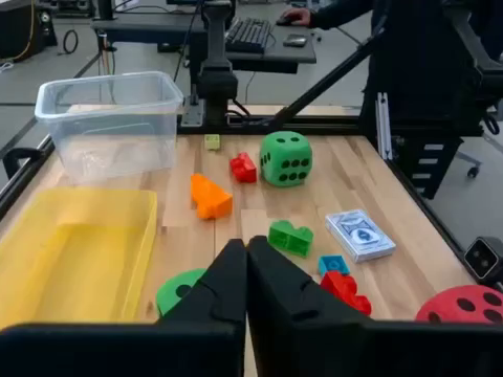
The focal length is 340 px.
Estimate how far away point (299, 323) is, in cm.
5.7
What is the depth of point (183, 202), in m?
0.607
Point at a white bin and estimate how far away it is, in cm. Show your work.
Location: (106, 114)
Edge pixels: (50, 134), (176, 120)
Span in the image = √((176 − 50)² + (134 − 120)²) = 127 px
Physical span ≈ 21.9 cm
Distance from the camera = focal length × physical span ÷ span in the image = 340 × 21.9 ÷ 127 = 58.6 cm
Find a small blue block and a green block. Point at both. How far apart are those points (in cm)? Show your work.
Small blue block: at (331, 262), depth ≈ 46.6 cm
Green block: at (285, 155), depth ≈ 59.6 cm
Offset across the image ≈ 16.4 cm
Depth offset = 59.6 − 46.6 = 13.0 cm
Total distance = √(offset across the image² + depth offset²) = √(16.4² + 13.0²) = 20.9 cm
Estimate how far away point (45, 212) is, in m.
0.534
